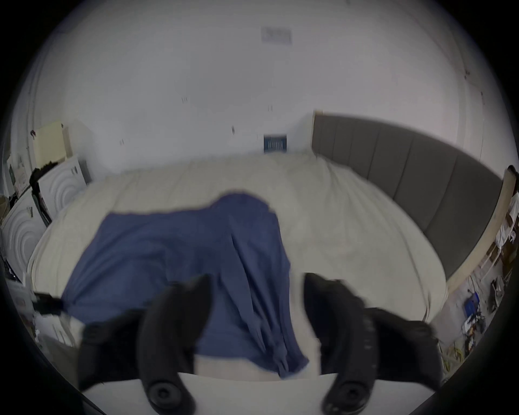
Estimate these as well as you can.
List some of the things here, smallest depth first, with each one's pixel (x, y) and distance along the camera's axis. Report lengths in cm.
- blue object: [236, 240], 31.9 cm
- blue object: [271, 143], 108.5 cm

